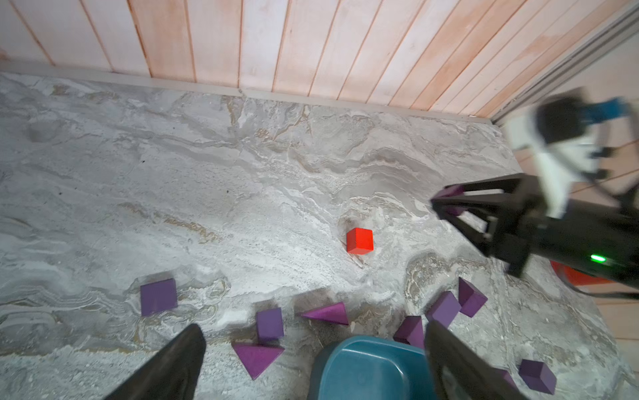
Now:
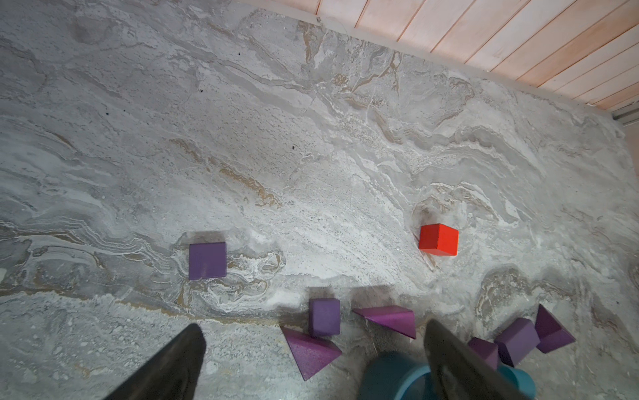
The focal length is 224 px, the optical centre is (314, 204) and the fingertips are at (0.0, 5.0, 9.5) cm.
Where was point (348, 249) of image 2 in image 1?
[285, 264]
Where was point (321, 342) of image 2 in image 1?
[269, 347]
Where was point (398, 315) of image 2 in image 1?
[330, 307]
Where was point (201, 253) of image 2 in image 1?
[151, 292]
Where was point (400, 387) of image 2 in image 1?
[327, 361]
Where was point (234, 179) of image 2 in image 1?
[178, 226]
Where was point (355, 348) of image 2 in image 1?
[302, 347]
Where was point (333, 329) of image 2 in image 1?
[277, 333]
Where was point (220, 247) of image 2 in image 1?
[169, 283]
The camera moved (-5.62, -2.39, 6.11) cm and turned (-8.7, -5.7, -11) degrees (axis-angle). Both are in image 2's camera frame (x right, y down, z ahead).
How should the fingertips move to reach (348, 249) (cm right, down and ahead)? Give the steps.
Match in image 1: (285, 264)
Lens distortion: small
With the camera's turn undone = (285, 264) rotated by (8.7, 5.7, 11) degrees = (301, 224)
Shift in x = 301 − 348 = -47 px
Pixels from centre = 301 − 314 = -13 px
Depth = (focal length × move right − pixels from centre × move ahead) ÷ shift = (224 × (-5.62) − (-13) × 6.11) ÷ (-47) = (-1258.88 − (-79.43)) ÷ (-47) = -1179.45 ÷ (-47) = 25.1 cm
Right of the camera ≈ 3.9 cm
Down from the camera ≈ 4.7 cm
Offset = (right, down, depth) − fingertips = (3.9, 4.7, 25.1) − (0.0, 5.0, 9.5) = (3.9, -0.3, 15.6) cm
Is that point where the fingertips would close? no
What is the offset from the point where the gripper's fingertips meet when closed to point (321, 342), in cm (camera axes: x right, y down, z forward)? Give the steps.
Match in image 1: (269, 347)
Lens distortion: small
With the camera's turn undone = (269, 347) rotated by (8.7, 5.7, 11) degrees = (273, 293)
Shift in y = 293 − 342 = -49 px
Pixels from centre = 293 − 204 = 89 px
Depth = (focal length × move down − pixels from centre × move ahead) ÷ shift = (224 × (-2.39) − 89 × 6.11) ÷ (-49) = (-535.36 − 543.79) ÷ (-49) = -1079.15 ÷ (-49) = 22.0 cm
Right of the camera ≈ 0.8 cm
Down from the camera ≈ 12.7 cm
Offset = (right, down, depth) − fingertips = (0.8, 12.7, 22.0) − (0.0, 5.0, 9.5) = (0.8, 7.7, 12.5) cm
Is that point where the fingertips would close? no
